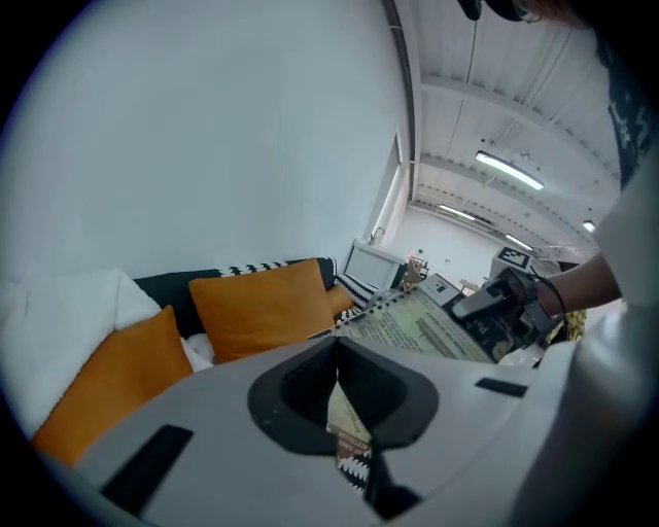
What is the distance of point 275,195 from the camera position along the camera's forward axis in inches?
21.05

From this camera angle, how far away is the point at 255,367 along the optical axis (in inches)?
2.56

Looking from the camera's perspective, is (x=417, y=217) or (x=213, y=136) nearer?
(x=213, y=136)

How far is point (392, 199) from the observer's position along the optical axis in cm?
307.5

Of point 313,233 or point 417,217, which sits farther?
point 417,217

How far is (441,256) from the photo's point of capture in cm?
476.4

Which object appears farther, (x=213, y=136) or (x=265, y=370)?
(x=213, y=136)

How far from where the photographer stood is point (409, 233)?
16.694 feet

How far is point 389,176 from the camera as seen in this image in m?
2.563

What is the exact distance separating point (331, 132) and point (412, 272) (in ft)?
6.723

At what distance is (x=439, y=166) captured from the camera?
8.174 ft

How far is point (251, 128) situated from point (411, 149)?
333.2 cm

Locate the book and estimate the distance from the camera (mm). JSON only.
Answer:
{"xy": [426, 328], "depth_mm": 187}

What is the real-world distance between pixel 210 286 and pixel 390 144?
194.4 cm

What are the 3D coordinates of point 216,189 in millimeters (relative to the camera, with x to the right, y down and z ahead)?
(-315, -200, 347)

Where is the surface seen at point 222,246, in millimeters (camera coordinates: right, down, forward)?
(-342, -50, 430)

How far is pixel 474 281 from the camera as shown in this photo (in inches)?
169.23

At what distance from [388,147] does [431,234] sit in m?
4.522
